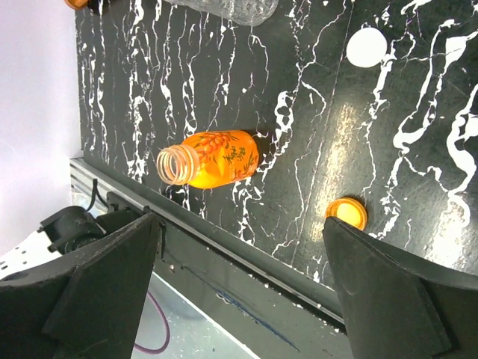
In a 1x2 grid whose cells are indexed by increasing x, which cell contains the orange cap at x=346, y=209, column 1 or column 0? column 1
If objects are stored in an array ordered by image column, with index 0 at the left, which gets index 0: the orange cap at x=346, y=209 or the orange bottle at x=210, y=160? the orange bottle
